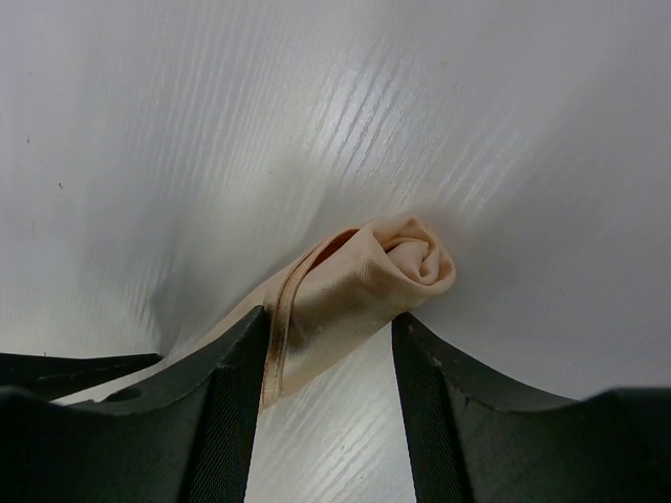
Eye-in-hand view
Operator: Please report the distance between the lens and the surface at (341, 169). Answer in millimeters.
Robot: about 142mm
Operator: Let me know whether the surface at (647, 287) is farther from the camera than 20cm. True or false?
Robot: false
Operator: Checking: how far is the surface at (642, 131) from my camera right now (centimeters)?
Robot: about 10.3cm
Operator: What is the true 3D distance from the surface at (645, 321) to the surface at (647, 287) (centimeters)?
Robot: about 1.0cm
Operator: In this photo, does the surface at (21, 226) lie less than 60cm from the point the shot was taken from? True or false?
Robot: true
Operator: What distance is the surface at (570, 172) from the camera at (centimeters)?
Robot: about 11.3cm
